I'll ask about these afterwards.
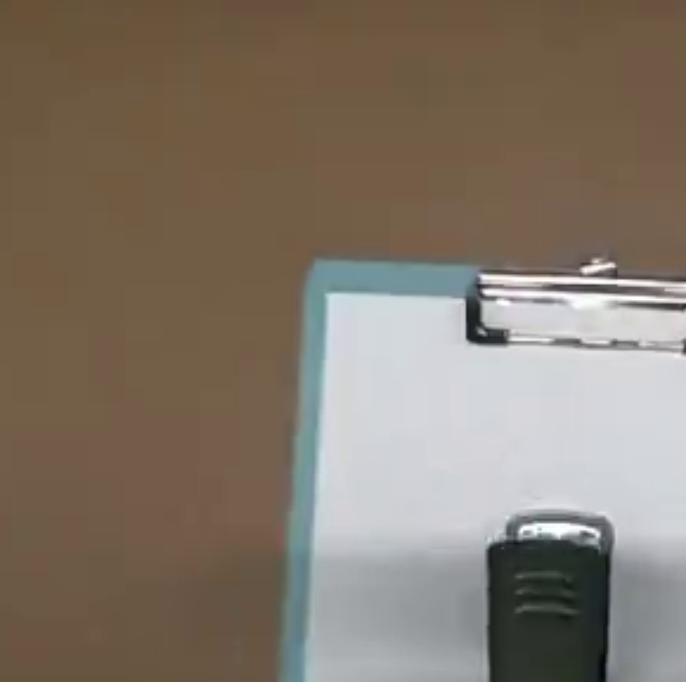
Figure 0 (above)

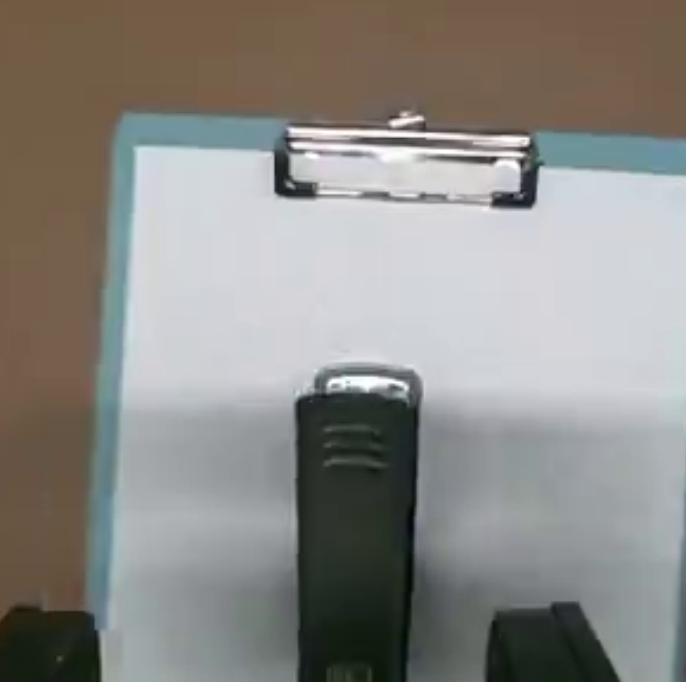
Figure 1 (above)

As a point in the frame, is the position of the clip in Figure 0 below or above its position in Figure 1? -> below
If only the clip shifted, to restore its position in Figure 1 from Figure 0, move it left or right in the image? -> left
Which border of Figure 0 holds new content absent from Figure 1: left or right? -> left
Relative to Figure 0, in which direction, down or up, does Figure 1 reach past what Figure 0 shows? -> down
